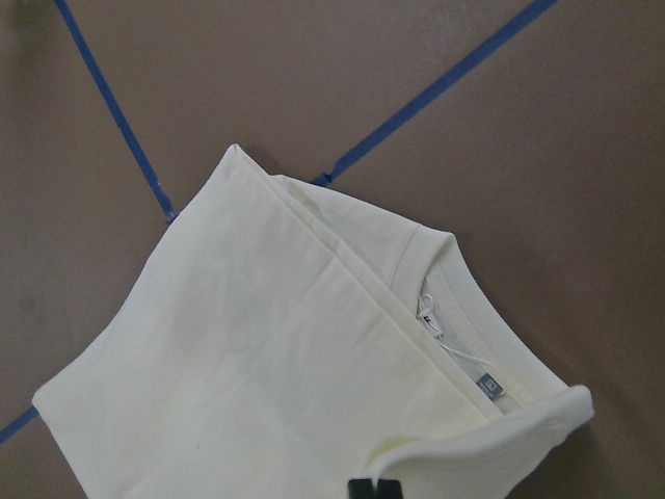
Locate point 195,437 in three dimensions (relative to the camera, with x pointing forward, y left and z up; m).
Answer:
(0.366, 0.105, -0.144)

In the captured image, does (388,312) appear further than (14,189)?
No

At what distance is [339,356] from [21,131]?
1.322 ft

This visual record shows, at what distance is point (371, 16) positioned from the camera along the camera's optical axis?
14.03 inches

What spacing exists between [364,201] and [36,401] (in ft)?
1.134

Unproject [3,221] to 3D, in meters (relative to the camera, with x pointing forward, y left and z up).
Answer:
(0.477, 0.329, 0.026)

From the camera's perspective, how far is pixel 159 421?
1.246 ft

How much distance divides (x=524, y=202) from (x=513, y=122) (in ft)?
0.173

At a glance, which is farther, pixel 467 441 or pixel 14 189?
pixel 14 189

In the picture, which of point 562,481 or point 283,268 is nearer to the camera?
point 562,481

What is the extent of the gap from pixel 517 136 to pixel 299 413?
9.29 inches

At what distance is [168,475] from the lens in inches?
14.59

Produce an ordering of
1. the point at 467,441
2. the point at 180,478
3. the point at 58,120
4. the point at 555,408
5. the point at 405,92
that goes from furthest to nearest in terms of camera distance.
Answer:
1. the point at 58,120
2. the point at 180,478
3. the point at 405,92
4. the point at 555,408
5. the point at 467,441

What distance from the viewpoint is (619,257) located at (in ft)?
0.914

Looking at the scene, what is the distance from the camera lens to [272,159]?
372 millimetres

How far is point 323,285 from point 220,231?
9.9 cm

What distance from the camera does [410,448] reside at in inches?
7.23

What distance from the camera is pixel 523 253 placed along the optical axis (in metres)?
0.298

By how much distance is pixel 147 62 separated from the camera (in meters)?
0.433

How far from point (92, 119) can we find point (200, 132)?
126mm

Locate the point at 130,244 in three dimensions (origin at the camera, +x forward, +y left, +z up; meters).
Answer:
(0.413, 0.175, 0.003)

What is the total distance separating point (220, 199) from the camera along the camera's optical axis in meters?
0.383

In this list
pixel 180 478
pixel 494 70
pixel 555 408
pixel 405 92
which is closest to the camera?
pixel 555 408
